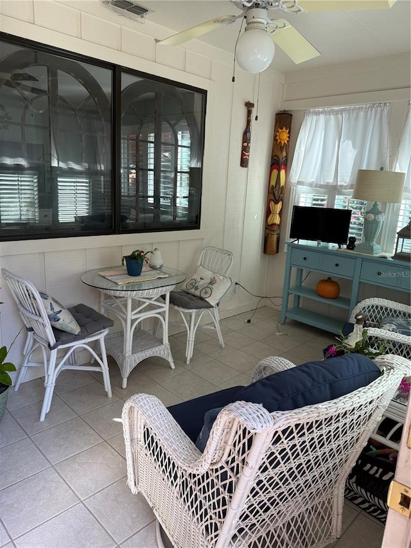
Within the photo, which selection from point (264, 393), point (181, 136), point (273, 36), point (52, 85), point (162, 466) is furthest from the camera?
point (181, 136)

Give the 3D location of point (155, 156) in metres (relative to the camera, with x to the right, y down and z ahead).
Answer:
(-0.42, -0.97, 3.24)

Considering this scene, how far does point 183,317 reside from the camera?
3219 mm

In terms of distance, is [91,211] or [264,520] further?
[91,211]

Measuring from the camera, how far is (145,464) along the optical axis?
1.58 meters

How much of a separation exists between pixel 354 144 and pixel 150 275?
239 centimetres

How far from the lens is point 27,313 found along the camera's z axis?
2262mm

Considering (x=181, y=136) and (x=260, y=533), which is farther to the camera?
(x=181, y=136)

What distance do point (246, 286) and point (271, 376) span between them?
327 centimetres

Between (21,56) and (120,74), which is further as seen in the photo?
(120,74)

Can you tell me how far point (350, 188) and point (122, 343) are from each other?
2.61m

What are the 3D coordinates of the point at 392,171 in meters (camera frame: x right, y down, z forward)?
(1.57, -0.86, 3.28)

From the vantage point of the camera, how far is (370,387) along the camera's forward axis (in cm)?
120

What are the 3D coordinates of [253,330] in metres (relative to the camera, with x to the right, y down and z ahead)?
(0.49, 0.58, 3.97)

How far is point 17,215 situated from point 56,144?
1.81 feet

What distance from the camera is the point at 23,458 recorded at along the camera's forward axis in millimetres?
2025

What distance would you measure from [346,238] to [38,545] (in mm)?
3250

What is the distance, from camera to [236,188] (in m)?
4.03

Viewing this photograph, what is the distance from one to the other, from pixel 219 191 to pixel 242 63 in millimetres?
1964

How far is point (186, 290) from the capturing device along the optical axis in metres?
3.44

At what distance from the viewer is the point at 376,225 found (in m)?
3.47

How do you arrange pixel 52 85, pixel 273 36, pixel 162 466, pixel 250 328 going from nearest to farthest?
pixel 162 466 → pixel 273 36 → pixel 52 85 → pixel 250 328

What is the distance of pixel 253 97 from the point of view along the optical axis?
13.0 feet
